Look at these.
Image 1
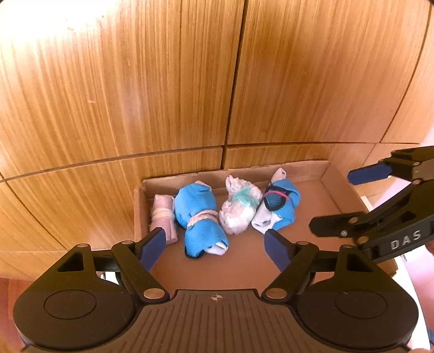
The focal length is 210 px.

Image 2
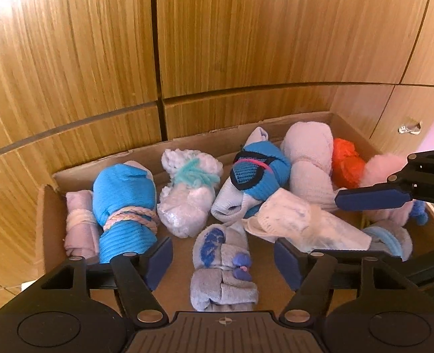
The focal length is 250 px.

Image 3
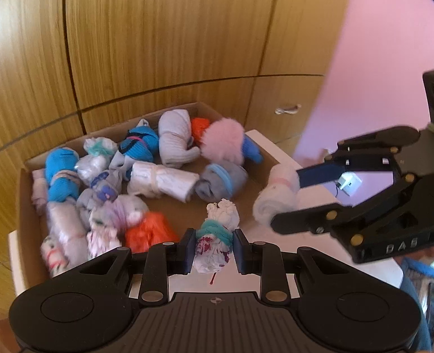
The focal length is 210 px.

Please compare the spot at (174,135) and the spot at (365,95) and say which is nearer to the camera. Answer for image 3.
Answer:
the spot at (174,135)
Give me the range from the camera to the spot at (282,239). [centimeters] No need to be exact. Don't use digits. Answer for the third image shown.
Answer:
twenty-four centimetres
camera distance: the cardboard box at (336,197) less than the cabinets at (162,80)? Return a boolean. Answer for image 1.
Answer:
false
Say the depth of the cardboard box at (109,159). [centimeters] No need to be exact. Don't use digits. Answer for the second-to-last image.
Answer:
twenty centimetres
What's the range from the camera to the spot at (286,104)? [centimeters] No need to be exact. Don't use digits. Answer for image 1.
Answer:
twenty-three centimetres
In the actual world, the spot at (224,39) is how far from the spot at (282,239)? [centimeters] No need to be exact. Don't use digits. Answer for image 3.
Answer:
thirty-one centimetres
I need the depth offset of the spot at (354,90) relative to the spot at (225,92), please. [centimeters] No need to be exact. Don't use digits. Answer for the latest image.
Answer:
twelve centimetres
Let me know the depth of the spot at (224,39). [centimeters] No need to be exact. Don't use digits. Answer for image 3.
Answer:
twenty-eight centimetres
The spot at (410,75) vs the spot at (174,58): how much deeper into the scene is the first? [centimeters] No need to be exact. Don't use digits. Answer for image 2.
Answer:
ten centimetres
